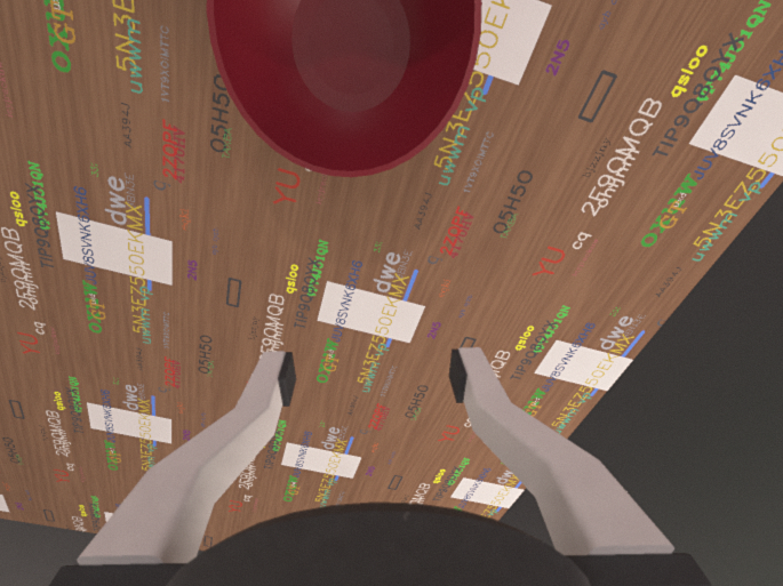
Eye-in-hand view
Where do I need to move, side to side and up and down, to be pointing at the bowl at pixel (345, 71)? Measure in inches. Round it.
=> left: 1 inch / up: 4 inches
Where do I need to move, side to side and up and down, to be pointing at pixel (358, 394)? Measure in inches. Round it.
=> left: 0 inches / down: 6 inches
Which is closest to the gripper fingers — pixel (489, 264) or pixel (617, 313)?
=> pixel (489, 264)
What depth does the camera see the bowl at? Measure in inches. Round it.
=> 8 inches
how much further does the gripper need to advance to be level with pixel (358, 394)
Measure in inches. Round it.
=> 6 inches
